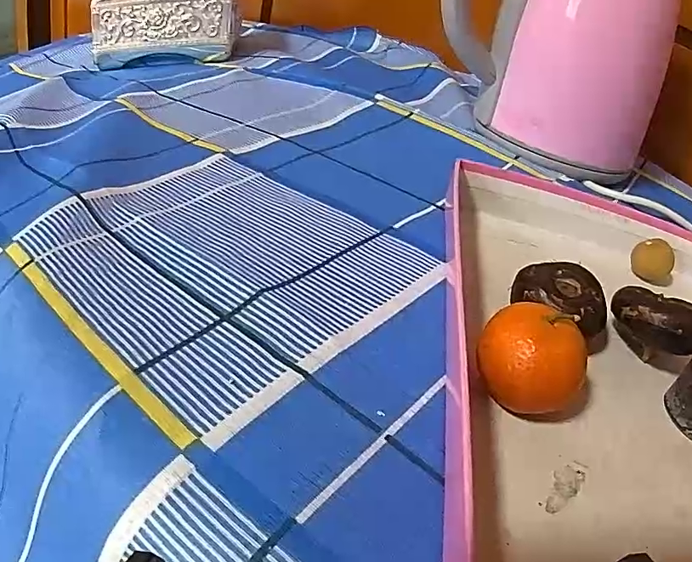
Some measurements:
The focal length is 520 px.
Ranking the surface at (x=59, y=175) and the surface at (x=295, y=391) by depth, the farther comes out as the surface at (x=59, y=175).
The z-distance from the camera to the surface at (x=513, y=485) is fifteen centimetres.
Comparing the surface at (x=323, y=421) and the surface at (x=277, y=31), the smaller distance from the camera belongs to the surface at (x=323, y=421).
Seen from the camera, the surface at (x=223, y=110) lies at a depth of forty-one centimetres.
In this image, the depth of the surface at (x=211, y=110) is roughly forty-one centimetres.
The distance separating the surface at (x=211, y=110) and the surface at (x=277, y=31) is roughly thirty-five centimetres.
